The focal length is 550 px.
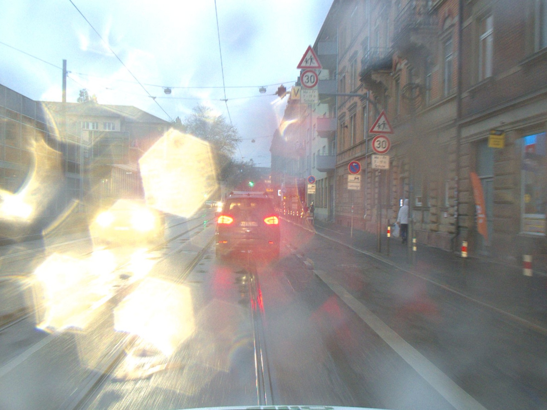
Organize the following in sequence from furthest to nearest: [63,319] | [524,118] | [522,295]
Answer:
1. [524,118]
2. [522,295]
3. [63,319]

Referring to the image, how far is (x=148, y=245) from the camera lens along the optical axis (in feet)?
65.3

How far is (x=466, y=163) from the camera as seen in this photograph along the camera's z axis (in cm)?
1721

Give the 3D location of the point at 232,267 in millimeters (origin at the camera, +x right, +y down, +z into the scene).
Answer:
(-1055, 1525, 14052)

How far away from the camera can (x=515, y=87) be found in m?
14.4

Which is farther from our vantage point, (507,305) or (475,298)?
(475,298)

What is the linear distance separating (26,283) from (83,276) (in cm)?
125

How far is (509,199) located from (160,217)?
11784 millimetres

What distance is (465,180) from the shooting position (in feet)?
57.8

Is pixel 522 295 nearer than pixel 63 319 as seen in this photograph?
No

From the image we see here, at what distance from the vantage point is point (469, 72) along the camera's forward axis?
57.1ft

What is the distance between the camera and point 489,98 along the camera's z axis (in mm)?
15969

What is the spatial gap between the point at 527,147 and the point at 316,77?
677cm

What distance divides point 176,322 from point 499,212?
11.0 meters

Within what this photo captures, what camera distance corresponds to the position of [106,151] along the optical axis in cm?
4577

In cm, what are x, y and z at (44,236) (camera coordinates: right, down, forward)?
(-901, 118, 2153)

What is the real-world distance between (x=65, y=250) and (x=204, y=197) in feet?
15.6

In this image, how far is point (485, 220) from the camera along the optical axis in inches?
571

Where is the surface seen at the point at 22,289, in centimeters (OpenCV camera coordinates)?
(-414, 133, 902)

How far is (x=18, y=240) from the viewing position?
18.9m

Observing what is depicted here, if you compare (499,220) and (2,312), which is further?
(499,220)

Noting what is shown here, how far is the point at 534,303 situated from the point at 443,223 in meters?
11.3

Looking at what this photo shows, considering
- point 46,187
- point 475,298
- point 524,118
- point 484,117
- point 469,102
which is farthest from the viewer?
point 46,187
